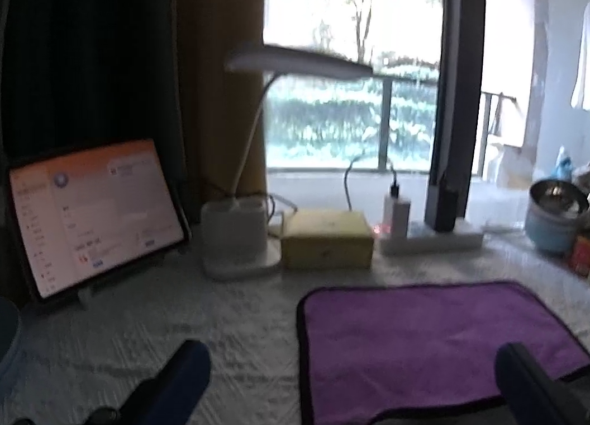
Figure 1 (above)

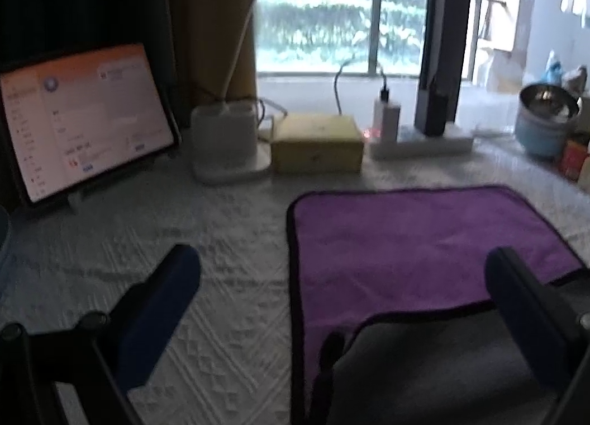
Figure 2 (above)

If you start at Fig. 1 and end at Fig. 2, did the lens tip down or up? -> Down.
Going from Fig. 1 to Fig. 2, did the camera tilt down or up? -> Down.
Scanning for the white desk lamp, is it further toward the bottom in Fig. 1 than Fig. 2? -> Yes.
